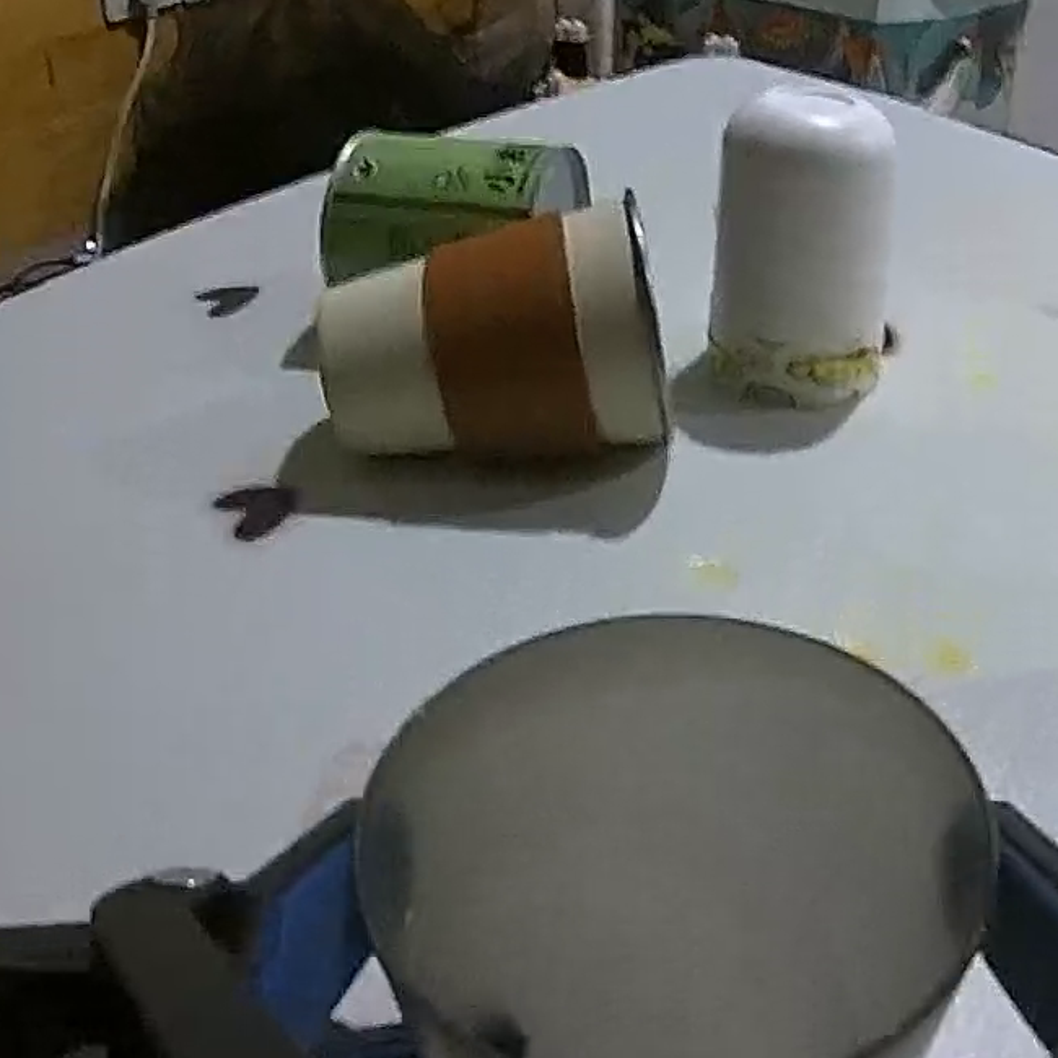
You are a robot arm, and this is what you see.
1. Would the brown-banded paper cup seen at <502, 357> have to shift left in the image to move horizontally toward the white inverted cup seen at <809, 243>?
No
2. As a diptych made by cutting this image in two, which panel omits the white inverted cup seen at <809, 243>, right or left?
Left
